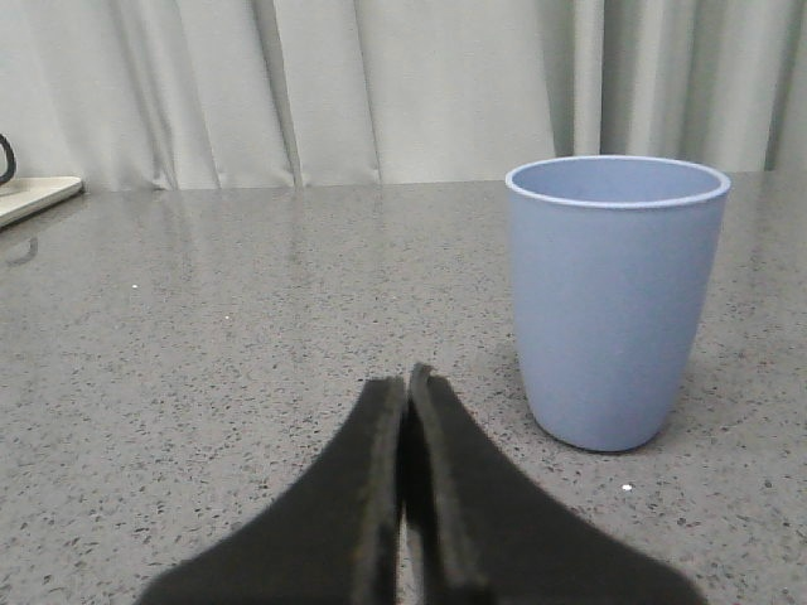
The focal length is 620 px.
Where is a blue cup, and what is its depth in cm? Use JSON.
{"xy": [614, 303], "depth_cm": 21.1}
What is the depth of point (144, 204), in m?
0.654
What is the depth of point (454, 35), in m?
0.631
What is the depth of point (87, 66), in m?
0.658
